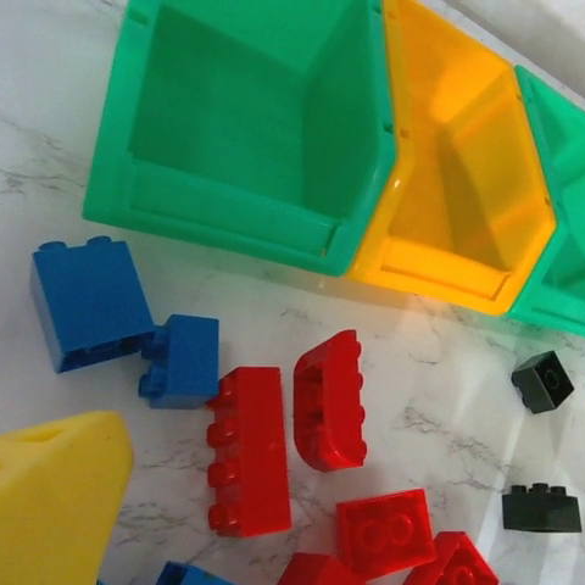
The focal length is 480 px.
Should a helper move the blue brick at (85, 287) left or right, as seen here, to put it in line with the gripper? -> right
For the orange-yellow bin at (461, 226) to reach the blue brick at (85, 287), which depth direction relative to the camera is needed: farther or closer? -> closer
are my fingertips right of the green bin at (248, 140)? Reply YES or NO. -> YES
Which way do you shift the gripper sideways to widen the gap between it and the orange-yellow bin at (461, 226)? -> left
versus the green bin at (248, 140), is the blue brick at (85, 287) farther or closer in camera depth? -> closer
